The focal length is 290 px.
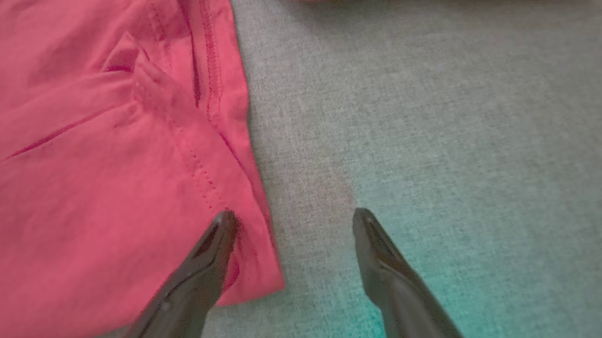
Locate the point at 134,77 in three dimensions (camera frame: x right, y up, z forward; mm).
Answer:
(-69, 38, 121)

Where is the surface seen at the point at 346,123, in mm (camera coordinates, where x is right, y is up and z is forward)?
(18, 18, 121)

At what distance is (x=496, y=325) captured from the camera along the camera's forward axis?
0.285 feet

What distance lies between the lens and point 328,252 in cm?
9.9

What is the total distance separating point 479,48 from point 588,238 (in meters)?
0.090

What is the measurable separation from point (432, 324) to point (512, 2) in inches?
6.55

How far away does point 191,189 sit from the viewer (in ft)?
0.347

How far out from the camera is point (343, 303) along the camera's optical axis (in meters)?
0.092

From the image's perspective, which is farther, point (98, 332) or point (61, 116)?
point (61, 116)

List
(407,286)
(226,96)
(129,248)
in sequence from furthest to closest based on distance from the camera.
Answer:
(226,96) > (129,248) > (407,286)

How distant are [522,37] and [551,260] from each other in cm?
10.3

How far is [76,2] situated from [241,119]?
0.120m

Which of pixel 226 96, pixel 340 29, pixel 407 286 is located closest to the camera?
pixel 407 286

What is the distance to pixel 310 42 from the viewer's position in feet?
0.467

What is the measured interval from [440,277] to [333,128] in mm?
67

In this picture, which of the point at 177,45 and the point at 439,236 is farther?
the point at 177,45

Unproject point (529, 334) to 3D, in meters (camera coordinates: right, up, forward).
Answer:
(0.070, -0.050, 0.085)

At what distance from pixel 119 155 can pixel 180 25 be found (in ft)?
0.235

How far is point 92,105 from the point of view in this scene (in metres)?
0.115

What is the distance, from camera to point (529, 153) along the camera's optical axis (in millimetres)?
112

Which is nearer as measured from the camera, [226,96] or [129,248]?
[129,248]

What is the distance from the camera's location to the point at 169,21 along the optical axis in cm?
14.0

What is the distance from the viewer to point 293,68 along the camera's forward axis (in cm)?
13.5
